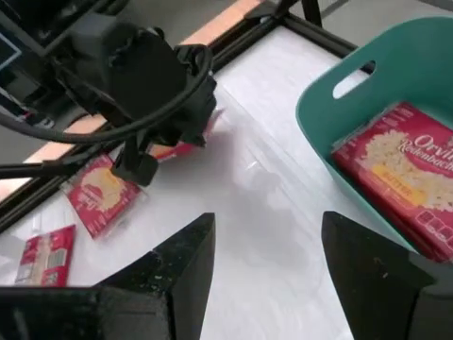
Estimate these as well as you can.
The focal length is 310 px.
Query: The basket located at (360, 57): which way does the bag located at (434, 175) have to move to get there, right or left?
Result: Left
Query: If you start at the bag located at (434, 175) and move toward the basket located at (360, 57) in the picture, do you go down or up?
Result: Up
